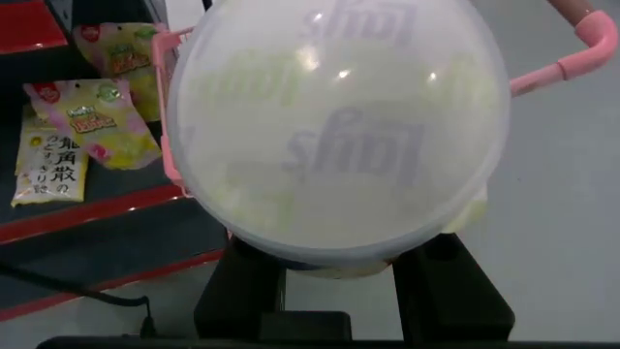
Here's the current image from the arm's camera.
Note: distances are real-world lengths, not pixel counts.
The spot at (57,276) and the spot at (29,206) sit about 0.460m from each other.
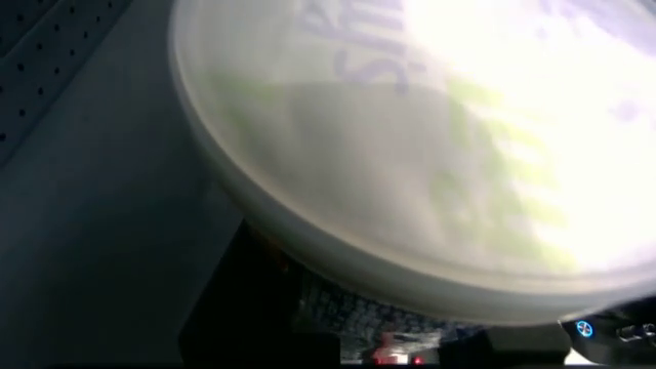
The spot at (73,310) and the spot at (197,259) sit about 0.081m from each other.
